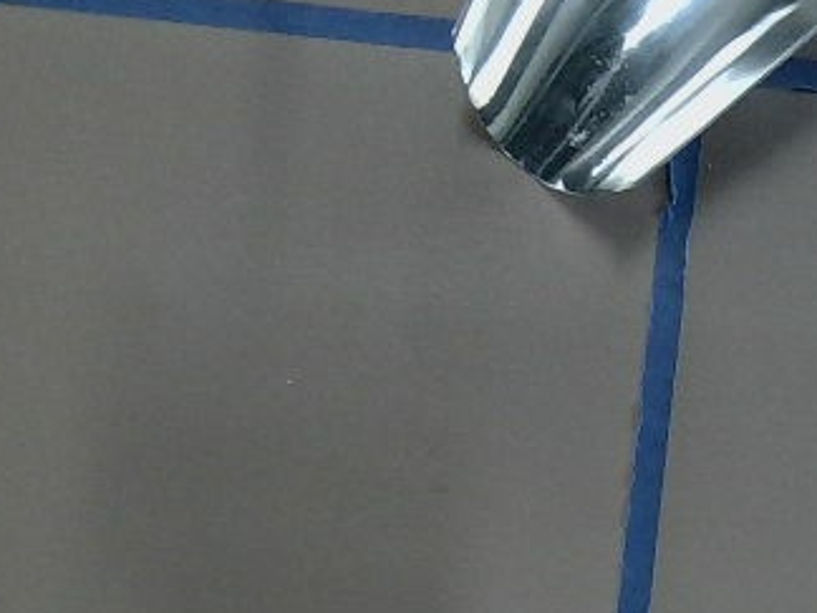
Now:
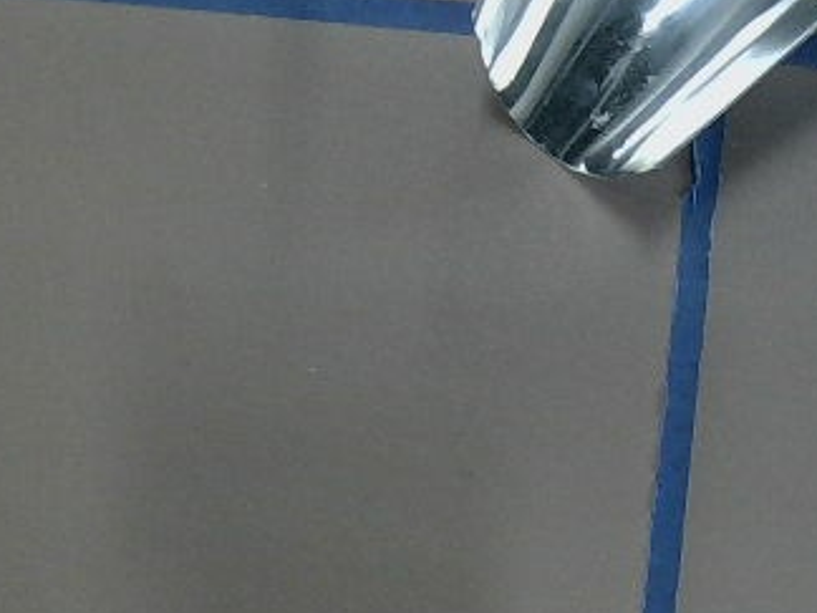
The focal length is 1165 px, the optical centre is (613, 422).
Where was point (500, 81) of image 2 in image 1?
[479, 99]
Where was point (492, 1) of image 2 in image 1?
[472, 19]
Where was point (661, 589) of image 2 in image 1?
[634, 604]
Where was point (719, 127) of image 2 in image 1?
[695, 148]
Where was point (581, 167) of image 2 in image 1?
[559, 185]
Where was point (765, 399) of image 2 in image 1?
[738, 417]
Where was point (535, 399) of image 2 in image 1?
[511, 415]
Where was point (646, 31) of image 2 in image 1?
[625, 51]
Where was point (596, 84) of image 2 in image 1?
[574, 103]
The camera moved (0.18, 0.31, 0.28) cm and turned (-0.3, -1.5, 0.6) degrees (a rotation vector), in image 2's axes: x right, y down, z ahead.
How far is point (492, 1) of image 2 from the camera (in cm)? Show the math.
In image 1: (472, 19)
Lens distortion: small
With the camera's turn undone = (472, 19) rotated by (0.3, 1.5, -0.6) degrees = (498, 15)
Disparity in y = 15 - 1 = 14 px
Pixels from centre = 15 - 422 = -407 px
Depth = (focal length · move down - pixels from centre · move ahead) / disparity = (1165 · 0.31 - (-407) · 0.28) / 14 = (361.15 - (-113.96)) / 14 = 475.11 / 14 = 33.9 cm
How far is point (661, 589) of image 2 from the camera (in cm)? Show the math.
In image 1: (634, 604)
Lens distortion: small
With the camera's turn undone = (634, 604) rotated by (0.3, 1.5, -0.6) degrees = (666, 598)
Disparity in y = 598 - 589 = 9 px, too small to triangulate
Depth by eye ≈ 35.8 cm
